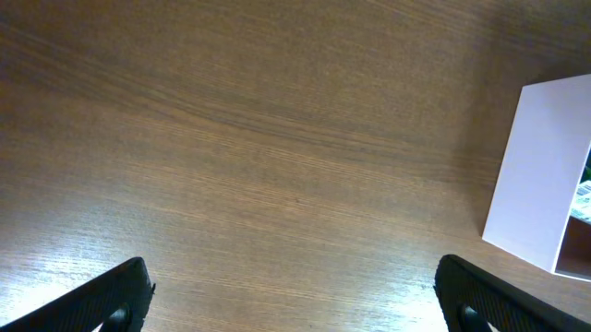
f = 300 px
| the surface at (399, 136) / the surface at (24, 240) distance | 43 centimeters. |
| the surface at (237, 88) depth (from camera) | 32 centimeters. |
| the surface at (425, 190) camera range | 36 centimeters. |
| the surface at (422, 213) to the surface at (199, 96) dist | 29 centimeters. |
| the surface at (237, 88) distance from the surface at (425, 190) | 25 centimeters. |
| the surface at (199, 96) z distance from camera | 32 centimeters. |
| viewer distance to the surface at (24, 240) | 32 centimeters. |
| camera-to-surface at (399, 136) distance | 35 centimeters. |
